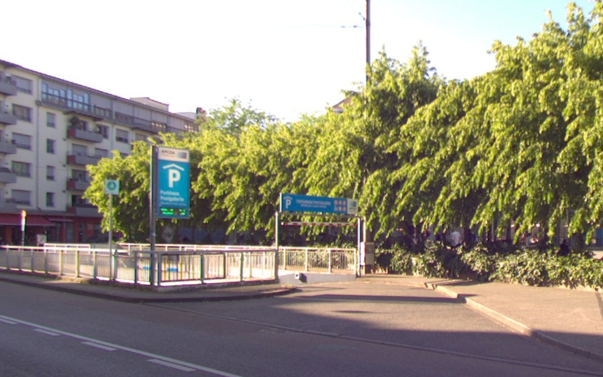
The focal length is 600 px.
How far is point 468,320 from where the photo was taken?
10971 millimetres

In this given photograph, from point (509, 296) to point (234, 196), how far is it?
817 inches

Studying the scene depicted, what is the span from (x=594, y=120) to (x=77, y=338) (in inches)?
443

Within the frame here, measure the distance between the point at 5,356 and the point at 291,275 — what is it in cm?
1717

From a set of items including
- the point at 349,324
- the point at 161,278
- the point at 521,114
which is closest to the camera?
the point at 349,324

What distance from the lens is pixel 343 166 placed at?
23.5m

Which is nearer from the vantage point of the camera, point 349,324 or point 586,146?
point 349,324

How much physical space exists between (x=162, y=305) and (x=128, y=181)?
26.2 metres

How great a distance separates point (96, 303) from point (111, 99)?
6647cm

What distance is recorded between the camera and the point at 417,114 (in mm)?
20906

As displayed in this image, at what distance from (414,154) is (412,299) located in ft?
23.8

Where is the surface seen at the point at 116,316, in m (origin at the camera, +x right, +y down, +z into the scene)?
(-3.69, 2.55, 12.93)

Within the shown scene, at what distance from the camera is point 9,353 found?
8.41 meters

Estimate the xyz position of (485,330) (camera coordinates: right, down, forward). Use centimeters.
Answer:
(313, 235, 985)

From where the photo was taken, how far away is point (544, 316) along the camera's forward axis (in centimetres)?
1072

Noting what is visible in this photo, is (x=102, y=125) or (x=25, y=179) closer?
(x=25, y=179)

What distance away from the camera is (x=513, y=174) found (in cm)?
1699

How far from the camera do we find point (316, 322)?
38.8 ft

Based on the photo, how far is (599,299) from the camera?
42.6ft

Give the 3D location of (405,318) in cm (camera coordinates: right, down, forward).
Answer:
(205, 249, 1162)

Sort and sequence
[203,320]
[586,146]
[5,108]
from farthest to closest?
[5,108] > [586,146] > [203,320]

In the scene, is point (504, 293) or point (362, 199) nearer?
point (504, 293)

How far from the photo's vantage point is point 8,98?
66552 millimetres
